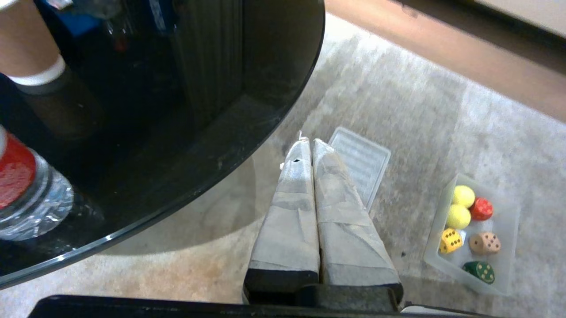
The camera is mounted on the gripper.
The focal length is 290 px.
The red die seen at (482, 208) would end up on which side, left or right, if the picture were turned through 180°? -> Left
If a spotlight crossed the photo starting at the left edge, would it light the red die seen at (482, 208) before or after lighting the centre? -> After
